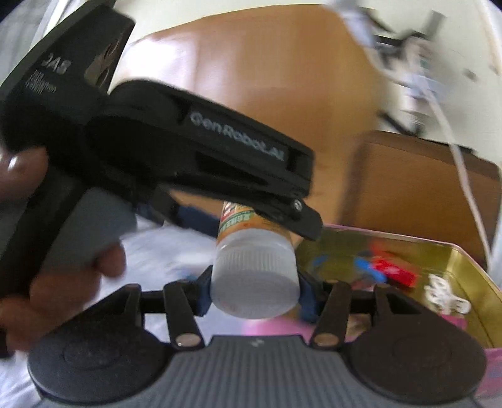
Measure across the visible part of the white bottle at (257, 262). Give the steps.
Actual size ≈ 3.9 cm
Opposite edges: (216, 256), (296, 269)
Size in pixels = √((296 - 216)² + (269 - 256)²) = 81 px
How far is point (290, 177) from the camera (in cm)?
7.8
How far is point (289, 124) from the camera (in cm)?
40.7
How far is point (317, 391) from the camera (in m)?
0.039
